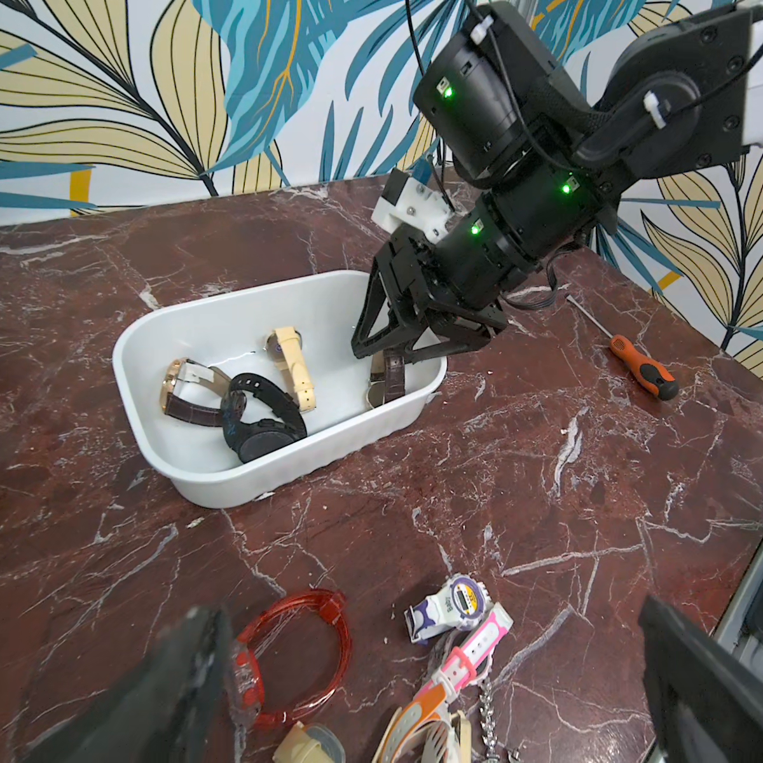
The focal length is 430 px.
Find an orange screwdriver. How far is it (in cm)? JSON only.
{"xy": [643, 367], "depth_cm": 52.7}
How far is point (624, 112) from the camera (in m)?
0.205
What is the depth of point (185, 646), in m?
0.080
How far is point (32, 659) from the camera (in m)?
0.248
